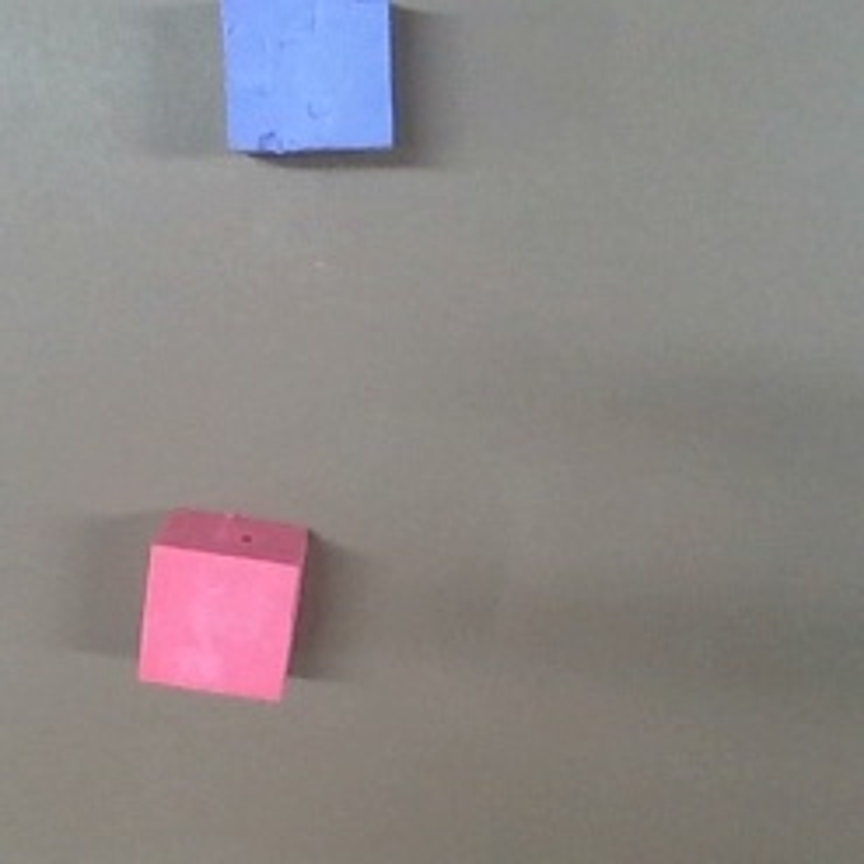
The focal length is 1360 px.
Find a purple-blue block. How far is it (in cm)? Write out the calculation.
Position in the image: (302, 43)
Endpoints: (225, 69), (389, 64)
Size in pixels = √((389 - 225)² + (69 - 64)²) = 164 px
True size ≈ 6.0 cm
Depth = focal length × true size / size in pixels = 1360 × 6.0 / 164 = 49.8 cm
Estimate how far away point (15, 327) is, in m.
0.583
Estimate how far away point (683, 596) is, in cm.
59.8
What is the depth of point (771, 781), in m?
0.617
